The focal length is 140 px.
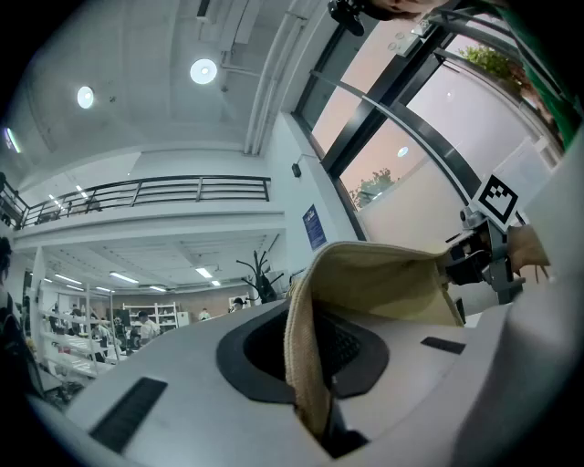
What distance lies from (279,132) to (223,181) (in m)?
1.48

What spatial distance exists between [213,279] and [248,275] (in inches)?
71.43

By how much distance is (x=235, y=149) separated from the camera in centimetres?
315.3

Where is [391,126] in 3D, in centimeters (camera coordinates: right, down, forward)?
(88.2, -98.5, 92.7)

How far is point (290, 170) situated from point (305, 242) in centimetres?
112.7

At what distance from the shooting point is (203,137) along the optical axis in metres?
2.58

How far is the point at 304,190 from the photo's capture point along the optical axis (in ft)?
5.52

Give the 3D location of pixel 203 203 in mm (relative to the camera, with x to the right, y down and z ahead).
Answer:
(-1369, -434, 1821)

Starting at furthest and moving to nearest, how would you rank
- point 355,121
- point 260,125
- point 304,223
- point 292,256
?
point 260,125 → point 292,256 → point 304,223 → point 355,121

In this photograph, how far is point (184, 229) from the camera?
5.386ft

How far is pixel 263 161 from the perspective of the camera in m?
3.37

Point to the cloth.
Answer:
(305, 366)

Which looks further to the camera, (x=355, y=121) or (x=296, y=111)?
(x=296, y=111)

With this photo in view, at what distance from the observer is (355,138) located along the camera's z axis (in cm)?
121.9

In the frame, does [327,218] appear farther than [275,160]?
No

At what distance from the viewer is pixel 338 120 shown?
1.48 m

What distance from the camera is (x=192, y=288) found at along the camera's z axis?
14.984 ft

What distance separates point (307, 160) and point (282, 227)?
1138mm
